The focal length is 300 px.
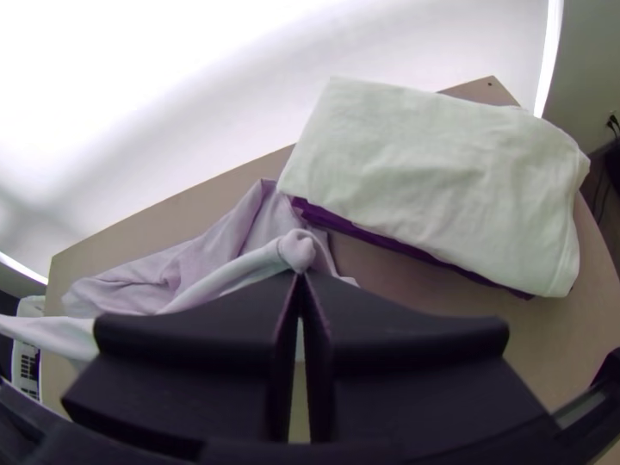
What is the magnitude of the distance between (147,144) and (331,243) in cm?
38.4

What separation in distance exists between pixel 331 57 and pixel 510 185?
0.338 m

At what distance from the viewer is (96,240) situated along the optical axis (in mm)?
584

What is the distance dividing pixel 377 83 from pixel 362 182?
120 millimetres

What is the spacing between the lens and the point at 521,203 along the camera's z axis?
0.623ft

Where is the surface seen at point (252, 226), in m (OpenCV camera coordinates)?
(-0.080, -0.007, 0.409)

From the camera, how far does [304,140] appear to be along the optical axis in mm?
328

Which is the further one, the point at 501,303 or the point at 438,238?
the point at 501,303

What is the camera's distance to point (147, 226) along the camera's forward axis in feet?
1.707

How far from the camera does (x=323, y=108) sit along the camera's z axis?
32.3 centimetres

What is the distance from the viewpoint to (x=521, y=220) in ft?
0.620

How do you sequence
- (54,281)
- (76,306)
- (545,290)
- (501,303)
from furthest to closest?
1. (54,281)
2. (76,306)
3. (501,303)
4. (545,290)

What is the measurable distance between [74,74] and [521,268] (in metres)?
0.614

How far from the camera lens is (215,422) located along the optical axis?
0.103 ft

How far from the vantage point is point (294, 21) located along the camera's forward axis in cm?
33.8

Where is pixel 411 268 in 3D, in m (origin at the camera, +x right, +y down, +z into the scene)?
(0.114, 0.042, 0.322)

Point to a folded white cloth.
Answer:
(441, 181)
